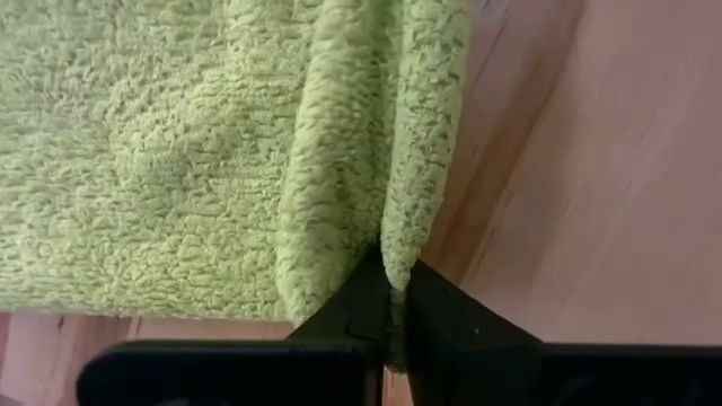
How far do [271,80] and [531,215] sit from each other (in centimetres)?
8.2

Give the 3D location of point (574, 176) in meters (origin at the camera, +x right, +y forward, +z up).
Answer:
(0.059, 0.101, 0.008)

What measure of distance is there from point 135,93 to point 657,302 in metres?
0.164

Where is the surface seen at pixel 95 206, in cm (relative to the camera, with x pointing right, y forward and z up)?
(-8.2, 11.1, 0.0)

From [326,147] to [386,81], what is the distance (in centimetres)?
2.3

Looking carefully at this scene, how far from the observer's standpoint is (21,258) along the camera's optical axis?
0.114m

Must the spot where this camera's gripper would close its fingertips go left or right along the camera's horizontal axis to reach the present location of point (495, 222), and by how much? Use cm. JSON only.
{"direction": "right", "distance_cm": 2.8}

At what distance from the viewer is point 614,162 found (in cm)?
9.9

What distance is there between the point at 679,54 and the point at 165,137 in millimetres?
139

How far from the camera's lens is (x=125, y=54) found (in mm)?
104

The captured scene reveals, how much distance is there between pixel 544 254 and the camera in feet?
0.347

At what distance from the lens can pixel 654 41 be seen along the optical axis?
0.305ft

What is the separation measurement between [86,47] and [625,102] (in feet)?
0.496

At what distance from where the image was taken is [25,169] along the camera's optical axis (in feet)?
0.366

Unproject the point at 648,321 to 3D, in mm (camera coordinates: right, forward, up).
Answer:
(84, 107, -34)

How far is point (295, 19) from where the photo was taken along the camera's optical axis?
9.6cm

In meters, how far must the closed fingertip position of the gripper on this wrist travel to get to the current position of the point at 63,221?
0.105

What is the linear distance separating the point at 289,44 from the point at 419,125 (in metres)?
0.042

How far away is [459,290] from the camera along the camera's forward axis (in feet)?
0.257

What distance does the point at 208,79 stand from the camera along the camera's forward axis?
0.102 meters

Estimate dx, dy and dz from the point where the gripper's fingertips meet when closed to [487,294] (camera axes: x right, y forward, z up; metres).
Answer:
(0.027, 0.000, -0.008)
